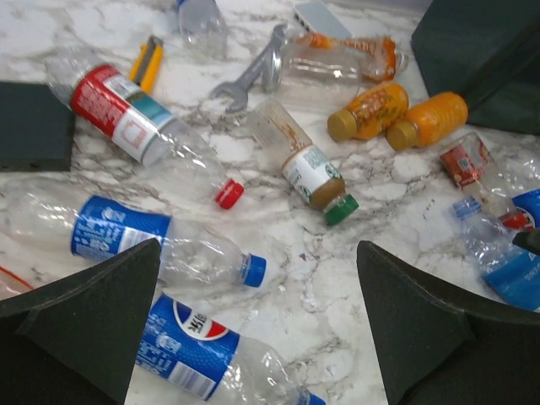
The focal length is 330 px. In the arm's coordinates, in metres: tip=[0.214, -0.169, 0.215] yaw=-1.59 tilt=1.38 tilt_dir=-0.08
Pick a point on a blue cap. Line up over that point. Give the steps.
Blue cap: pixel (254, 270)
Where the gripper would land: (206, 322)
Offset right in the image ≈ 0.035 m
Offset up in the image ≈ 0.043 m
Image right, in the arm's axes = (cos(yaw), sin(yaw)) = (cos(-1.59), sin(-1.59)) = (-0.019, -1.000)
Image up, in the arm's axes = (-sin(yaw), cos(yaw)) = (1.000, -0.019)
Move = offset right * image right + offset up * image up = 0.035 * (-0.019, -1.000) + 0.043 * (1.000, -0.019) = (0.042, -0.036) m
Target = tip + move = (0.214, -0.169) + (0.042, -0.036) = (0.256, -0.205) m
Distance to move = sqrt(0.042^2 + (-0.036)^2) = 0.055 m
Lined up to begin with (within 0.02 m)? 0.055 >= 0.02, so no
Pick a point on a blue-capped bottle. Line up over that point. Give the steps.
Blue-capped bottle: pixel (47, 214)
Where the gripper would land: (206, 322)
Offset right in the image ≈ -0.144 m
Offset up in the image ≈ 0.070 m
Image right, in the arm's axes = (cos(yaw), sin(yaw)) = (cos(-1.59), sin(-1.59)) = (-0.019, -1.000)
Image up, in the arm's axes = (-sin(yaw), cos(yaw)) = (1.000, -0.019)
Move = offset right * image right + offset up * image up = -0.144 * (-0.019, -1.000) + 0.070 * (1.000, -0.019) = (0.073, 0.143) m
Target = tip + move = (0.214, -0.169) + (0.073, 0.143) = (0.287, -0.026) m
Distance to move = sqrt(0.073^2 + 0.143^2) = 0.161 m
Lined up to begin with (within 0.02 m)? 0.161 >= 0.02, so no
